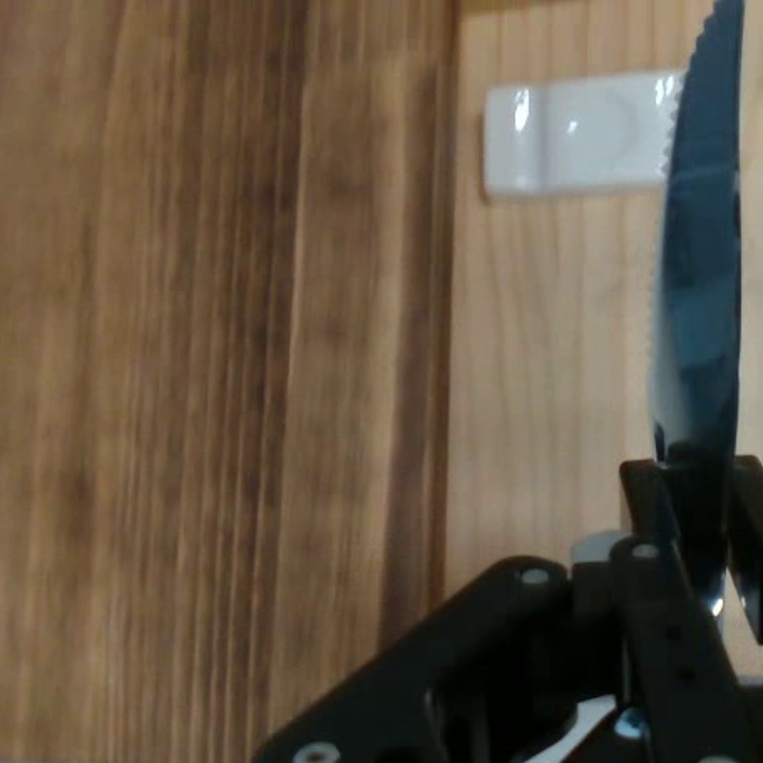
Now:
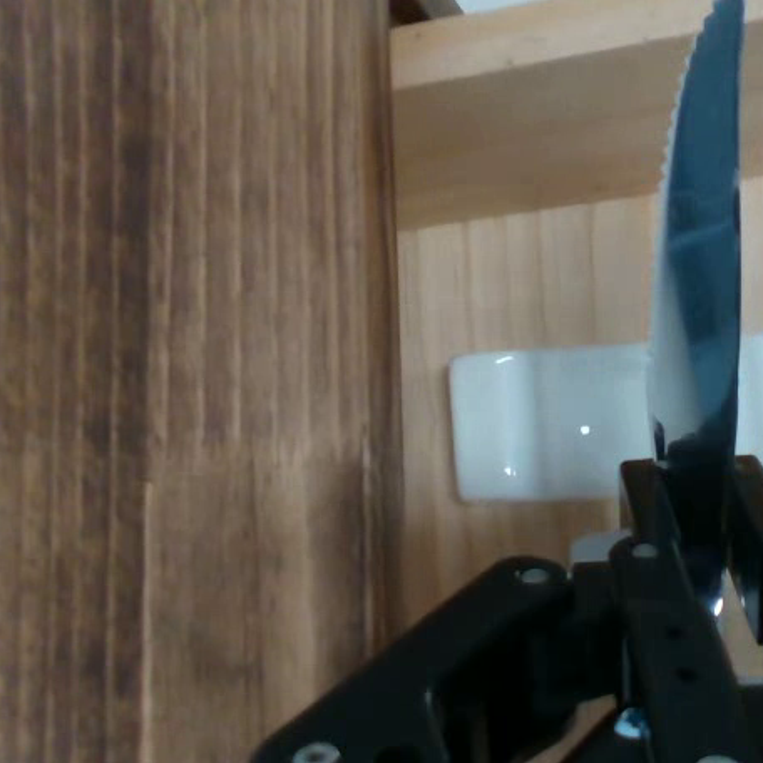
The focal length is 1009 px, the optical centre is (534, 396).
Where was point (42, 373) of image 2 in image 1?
[239, 29]
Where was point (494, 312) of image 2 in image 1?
[517, 73]
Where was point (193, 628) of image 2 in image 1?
[330, 166]
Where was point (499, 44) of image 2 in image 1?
out of view
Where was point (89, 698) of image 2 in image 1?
[263, 210]
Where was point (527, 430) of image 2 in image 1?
[535, 141]
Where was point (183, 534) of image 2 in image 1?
[325, 115]
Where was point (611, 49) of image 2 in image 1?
out of view
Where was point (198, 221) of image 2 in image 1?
out of view
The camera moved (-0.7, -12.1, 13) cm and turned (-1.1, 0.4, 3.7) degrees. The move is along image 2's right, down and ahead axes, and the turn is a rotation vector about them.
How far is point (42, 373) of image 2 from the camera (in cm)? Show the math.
Match in image 1: (239, 29)
Lens distortion: small
With the camera's turn undone = (239, 29) rotated by (1.1, -0.4, -3.7) degrees = (205, 26)
Parallax in y = 26 - 373 = -347 px
Pixels from centre = 26 - 396 = -370 px
Depth = (focal length * move down - pixels from centre * move ahead) / parallax = (1009 * (-12.1) - (-370) * 13) / (-347) = (-12208.9 - (-4810)) / (-347) = -7398.9 / (-347) = 21.3 cm
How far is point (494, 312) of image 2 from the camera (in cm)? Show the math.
Match in image 1: (517, 73)
Lens distortion: small
With the camera's turn undone = (517, 73) rotated by (1.1, -0.4, -3.7) degrees = (488, 53)
Parallax in y = 53 - 312 = -259 px
Pixels from centre = 53 - 396 = -343 px
Depth = (focal length * move down - pixels from centre * move ahead) / parallax = (1009 * (-12.1) - (-343) * 13) / (-259) = (-12208.9 - (-4459)) / (-259) = -7749.9 / (-259) = 29.9 cm
